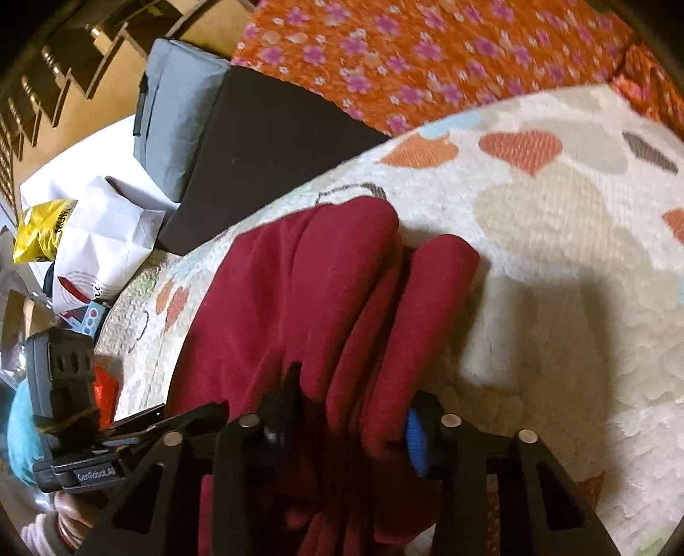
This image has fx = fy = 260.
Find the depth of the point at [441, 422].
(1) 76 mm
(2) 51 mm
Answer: (1) 76 mm
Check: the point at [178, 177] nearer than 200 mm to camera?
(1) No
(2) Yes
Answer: (1) No
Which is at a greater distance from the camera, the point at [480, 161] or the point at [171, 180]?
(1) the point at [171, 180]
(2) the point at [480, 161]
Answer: (1) the point at [171, 180]
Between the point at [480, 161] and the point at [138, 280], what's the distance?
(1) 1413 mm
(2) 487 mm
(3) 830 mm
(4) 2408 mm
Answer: (3) 830 mm
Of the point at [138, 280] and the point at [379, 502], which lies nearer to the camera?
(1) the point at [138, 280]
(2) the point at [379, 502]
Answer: (2) the point at [379, 502]
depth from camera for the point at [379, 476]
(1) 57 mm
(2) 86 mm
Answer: (2) 86 mm
